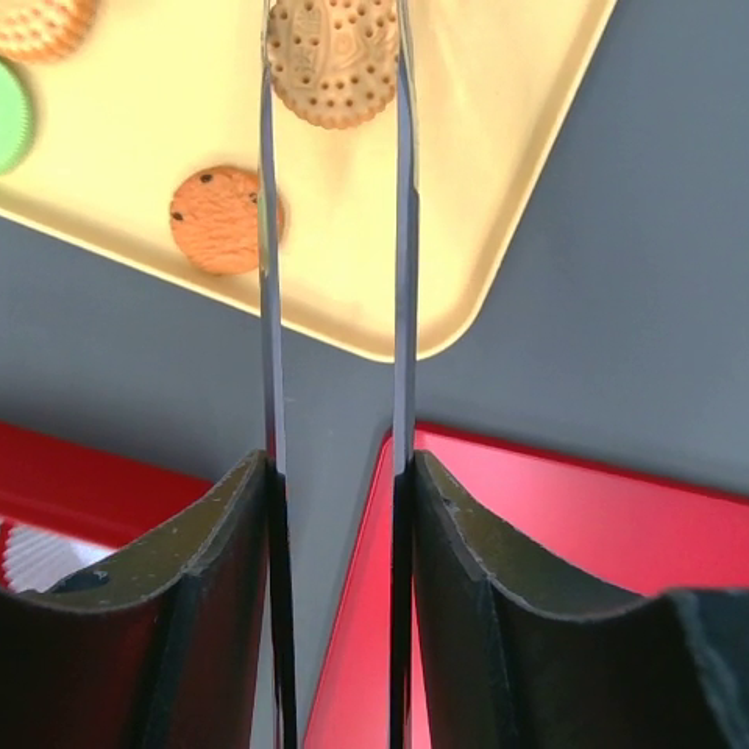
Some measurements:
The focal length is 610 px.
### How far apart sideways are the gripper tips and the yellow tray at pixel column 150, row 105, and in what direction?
Around 7.4 cm left.

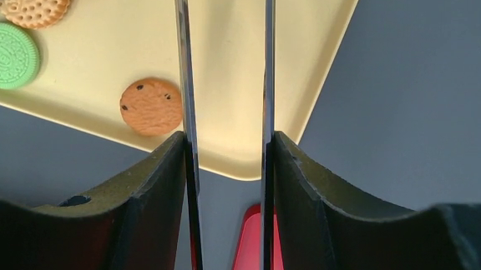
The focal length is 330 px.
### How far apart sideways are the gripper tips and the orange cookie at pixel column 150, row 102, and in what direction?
Around 5.5 cm left.

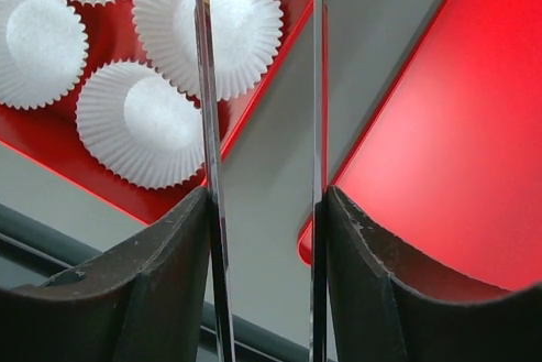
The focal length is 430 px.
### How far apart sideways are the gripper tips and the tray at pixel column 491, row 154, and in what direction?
Around 13.3 cm right.

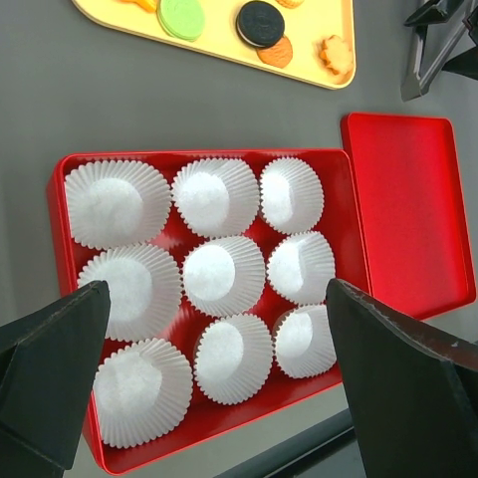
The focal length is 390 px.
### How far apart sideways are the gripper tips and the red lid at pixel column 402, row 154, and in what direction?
Around 22.8 cm right.

